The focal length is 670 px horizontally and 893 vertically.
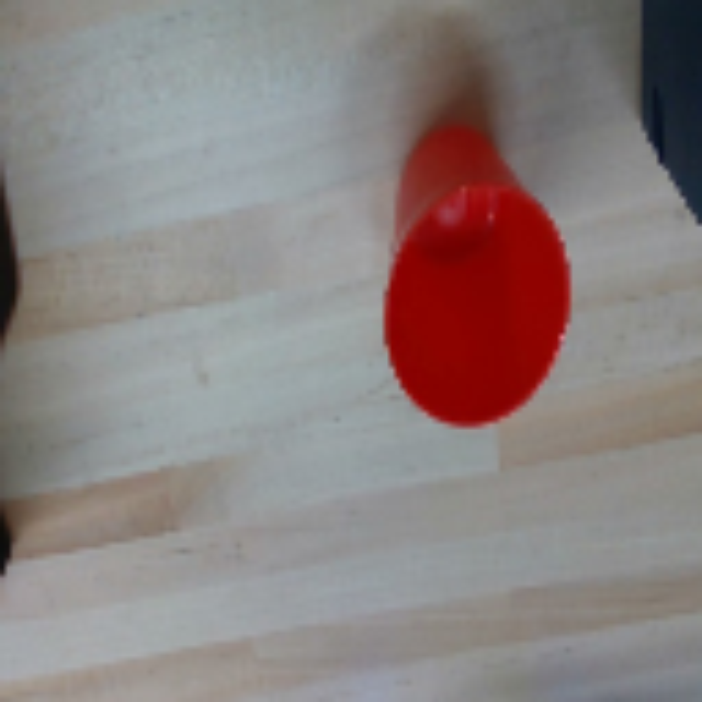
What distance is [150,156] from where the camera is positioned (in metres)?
0.308

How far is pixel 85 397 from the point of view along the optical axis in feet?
1.160

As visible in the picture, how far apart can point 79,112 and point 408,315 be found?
160 millimetres

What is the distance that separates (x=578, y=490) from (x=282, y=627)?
184mm

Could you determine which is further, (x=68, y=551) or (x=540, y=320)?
(x=68, y=551)

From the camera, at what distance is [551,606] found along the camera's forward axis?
1.335 ft

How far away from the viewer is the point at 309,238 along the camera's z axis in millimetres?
323

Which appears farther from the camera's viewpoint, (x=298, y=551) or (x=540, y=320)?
(x=298, y=551)

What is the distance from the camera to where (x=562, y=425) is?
0.362 meters

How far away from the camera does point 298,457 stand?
368 millimetres

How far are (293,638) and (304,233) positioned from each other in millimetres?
197

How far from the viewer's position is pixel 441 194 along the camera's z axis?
0.238 m

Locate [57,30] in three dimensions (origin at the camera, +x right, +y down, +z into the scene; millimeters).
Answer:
(-124, -101, 289)

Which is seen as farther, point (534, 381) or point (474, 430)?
point (474, 430)

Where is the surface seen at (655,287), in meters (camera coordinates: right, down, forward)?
(0.149, -0.023, 0.335)

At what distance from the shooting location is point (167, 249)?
0.324 meters

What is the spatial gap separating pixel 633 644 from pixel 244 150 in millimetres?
321

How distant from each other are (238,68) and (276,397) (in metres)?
0.126

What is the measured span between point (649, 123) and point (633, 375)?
0.103m

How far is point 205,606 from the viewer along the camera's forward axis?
404 mm

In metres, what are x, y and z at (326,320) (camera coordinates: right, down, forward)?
(-0.013, -0.011, 0.339)
